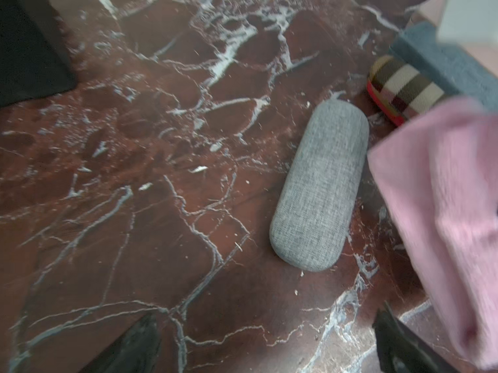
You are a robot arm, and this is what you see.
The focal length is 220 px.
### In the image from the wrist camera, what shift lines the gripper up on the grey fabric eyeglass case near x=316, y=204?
The move is 4.1 cm right and 0.1 cm up.

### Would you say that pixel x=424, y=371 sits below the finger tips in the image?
Yes.

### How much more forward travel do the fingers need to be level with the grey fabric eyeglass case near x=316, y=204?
Around 9.5 cm forward.

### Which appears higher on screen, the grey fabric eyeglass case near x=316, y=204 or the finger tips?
The grey fabric eyeglass case near x=316, y=204 is higher in the frame.

